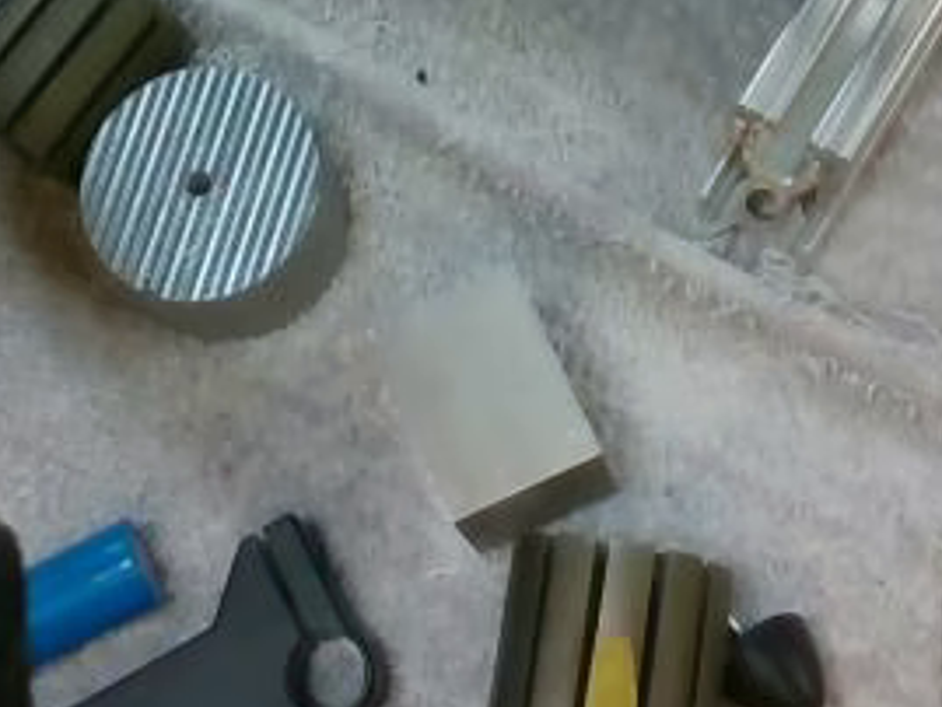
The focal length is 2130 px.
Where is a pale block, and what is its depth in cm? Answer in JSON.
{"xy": [485, 400], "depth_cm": 38.6}
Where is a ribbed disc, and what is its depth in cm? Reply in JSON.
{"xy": [211, 190], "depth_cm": 41.8}
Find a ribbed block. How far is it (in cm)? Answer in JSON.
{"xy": [68, 54], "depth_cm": 43.0}
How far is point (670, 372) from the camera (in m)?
0.417
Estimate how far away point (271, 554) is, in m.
0.408
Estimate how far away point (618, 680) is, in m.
0.368
